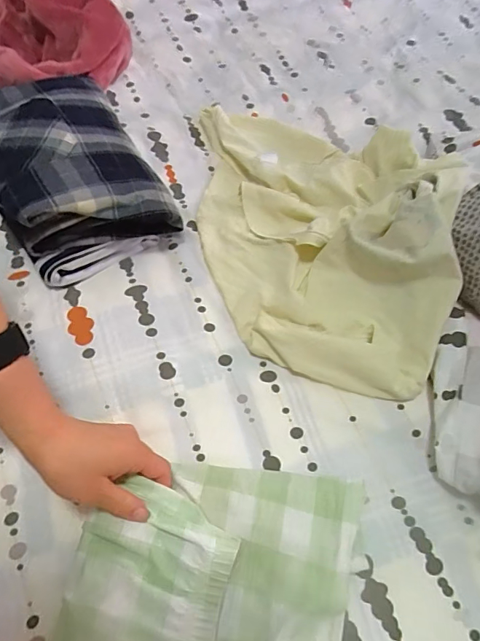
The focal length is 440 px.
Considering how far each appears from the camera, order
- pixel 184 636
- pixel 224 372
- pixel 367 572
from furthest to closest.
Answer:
1. pixel 224 372
2. pixel 367 572
3. pixel 184 636

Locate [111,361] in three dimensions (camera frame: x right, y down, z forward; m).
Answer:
(-0.131, 0.042, 0.457)

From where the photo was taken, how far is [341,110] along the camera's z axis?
0.706m

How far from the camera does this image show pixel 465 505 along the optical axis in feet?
1.356

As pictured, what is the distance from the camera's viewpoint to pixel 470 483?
0.397m

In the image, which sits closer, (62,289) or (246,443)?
(246,443)

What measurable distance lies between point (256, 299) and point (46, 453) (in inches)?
10.13

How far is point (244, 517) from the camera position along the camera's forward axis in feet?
1.263

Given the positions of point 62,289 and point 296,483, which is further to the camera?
point 62,289

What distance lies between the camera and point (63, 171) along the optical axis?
45.3 cm

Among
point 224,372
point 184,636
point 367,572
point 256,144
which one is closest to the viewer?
point 184,636

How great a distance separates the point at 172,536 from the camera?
36.5 centimetres

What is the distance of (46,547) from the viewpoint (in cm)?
39.1

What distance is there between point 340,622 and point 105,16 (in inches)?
32.36

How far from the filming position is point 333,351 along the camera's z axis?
45.8 centimetres

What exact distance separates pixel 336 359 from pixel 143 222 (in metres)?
0.255

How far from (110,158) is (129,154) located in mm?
22

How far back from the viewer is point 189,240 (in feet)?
1.769

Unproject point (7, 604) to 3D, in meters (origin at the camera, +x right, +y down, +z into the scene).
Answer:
(-0.192, 0.234, 0.372)

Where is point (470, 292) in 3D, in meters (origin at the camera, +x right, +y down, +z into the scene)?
(0.240, -0.030, 0.458)

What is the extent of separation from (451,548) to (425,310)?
0.751ft

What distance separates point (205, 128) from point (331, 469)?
19.57 inches
